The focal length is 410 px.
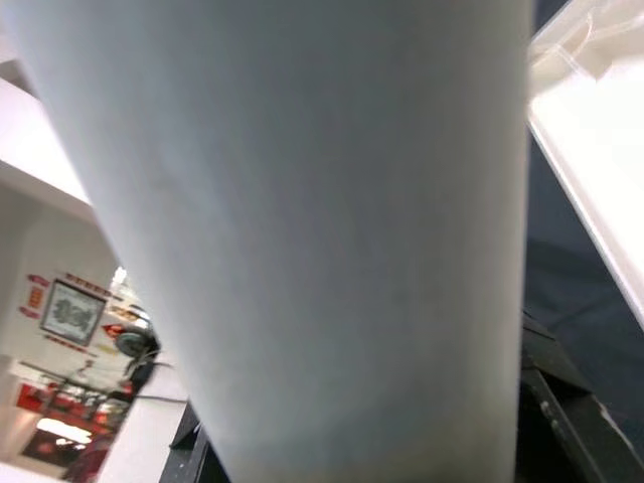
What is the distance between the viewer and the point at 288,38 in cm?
3.8

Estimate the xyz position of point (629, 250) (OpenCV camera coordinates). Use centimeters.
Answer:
(19.4, 0.8, 25.7)

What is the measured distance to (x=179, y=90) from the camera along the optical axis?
0.039 metres

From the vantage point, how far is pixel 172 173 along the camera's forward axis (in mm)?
43

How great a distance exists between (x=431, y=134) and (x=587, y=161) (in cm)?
33.7

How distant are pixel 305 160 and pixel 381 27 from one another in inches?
0.57

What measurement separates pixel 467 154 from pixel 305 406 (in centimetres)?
3.8

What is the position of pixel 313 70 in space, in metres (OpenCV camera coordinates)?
(-0.001, -0.016, 0.039)

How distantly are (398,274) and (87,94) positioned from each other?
0.128 ft

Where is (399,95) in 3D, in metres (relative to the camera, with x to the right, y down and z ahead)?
(0.008, -0.014, 0.041)

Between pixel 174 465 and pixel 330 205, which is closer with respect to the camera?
pixel 330 205

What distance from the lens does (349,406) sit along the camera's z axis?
5.4cm

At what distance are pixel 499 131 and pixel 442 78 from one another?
0.011 meters

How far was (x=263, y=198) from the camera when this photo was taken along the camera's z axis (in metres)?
0.043

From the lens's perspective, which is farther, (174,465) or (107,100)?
(174,465)

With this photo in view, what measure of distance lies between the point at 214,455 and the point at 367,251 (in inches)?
1.74

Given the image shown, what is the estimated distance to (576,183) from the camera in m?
0.316

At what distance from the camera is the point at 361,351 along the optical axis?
51 millimetres

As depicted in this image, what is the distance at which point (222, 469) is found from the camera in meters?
0.065

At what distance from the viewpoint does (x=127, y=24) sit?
3.8cm
